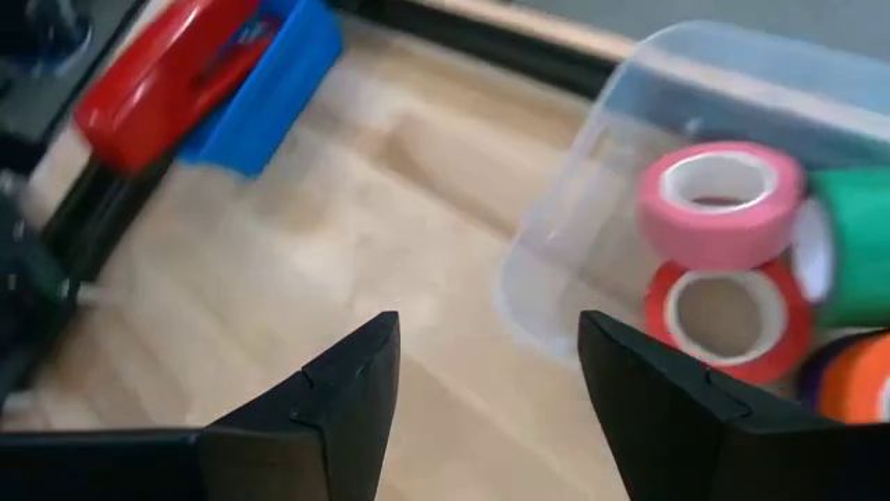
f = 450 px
Compared with the jaws, is the red stapler at (167, 70) on the left or the right?
Options: right | left
left
Distance from the end of the fingers to the blue bin at (271, 86), please.
Options: 288 mm | 177 mm | 759 mm | 468 mm
288 mm
How far ahead along the tool axis is the red stapler at (167, 70) from the TCP?
Options: 214 mm | 411 mm
214 mm
